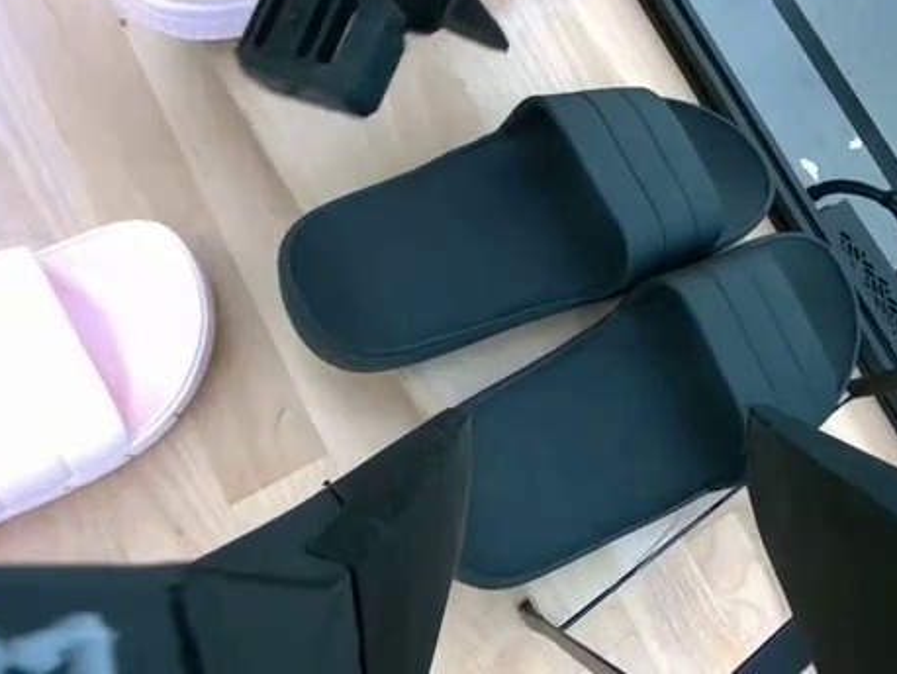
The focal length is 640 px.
How far away along the pointing direction is the shelved pink slide near (63,330) from the gripper fingertips?
=> 5 inches
In this picture, the black slide near (615,183) is left of the gripper or right?
=> Right
Tell me the end-effector-frame translation to the strap near (625,134).
=> 1 inch right, then 1 inch up, then 8 inches forward
From the wrist camera, does the shelved pink slide near (63,330) show up left or right of the gripper?
=> Left
